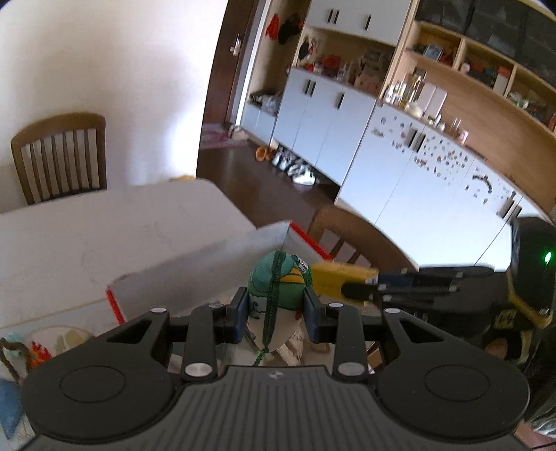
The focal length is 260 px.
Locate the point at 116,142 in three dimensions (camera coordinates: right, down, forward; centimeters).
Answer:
(-75.5, -42.2, 102.2)

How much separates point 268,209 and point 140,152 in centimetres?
104.9

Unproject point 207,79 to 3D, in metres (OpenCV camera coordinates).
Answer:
(-0.335, -0.751, 1.104)

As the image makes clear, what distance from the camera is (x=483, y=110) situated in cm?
126.1

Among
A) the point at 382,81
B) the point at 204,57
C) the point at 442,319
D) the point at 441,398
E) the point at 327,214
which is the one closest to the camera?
the point at 441,398

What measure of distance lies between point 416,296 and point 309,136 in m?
2.27

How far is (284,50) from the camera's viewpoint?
2514 millimetres

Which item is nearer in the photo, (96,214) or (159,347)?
(159,347)

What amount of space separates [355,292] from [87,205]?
0.54 m

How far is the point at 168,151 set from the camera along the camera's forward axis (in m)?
1.25

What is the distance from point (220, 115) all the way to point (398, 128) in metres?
2.14

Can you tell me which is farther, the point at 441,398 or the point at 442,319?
the point at 442,319

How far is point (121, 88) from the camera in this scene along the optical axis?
0.87m

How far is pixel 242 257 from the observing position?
38.1 cm

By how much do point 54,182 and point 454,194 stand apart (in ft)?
7.32

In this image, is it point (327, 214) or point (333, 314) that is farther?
point (327, 214)

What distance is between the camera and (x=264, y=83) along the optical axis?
2.75 metres

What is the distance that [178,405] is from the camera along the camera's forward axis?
45 millimetres

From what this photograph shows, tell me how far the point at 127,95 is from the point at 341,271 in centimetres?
116.9

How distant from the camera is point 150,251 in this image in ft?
1.39

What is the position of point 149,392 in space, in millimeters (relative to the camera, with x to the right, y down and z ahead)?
(-29, 38, 47)

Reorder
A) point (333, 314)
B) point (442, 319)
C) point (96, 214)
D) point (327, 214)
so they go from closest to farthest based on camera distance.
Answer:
point (333, 314) → point (442, 319) → point (96, 214) → point (327, 214)

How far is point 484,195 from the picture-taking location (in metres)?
1.24
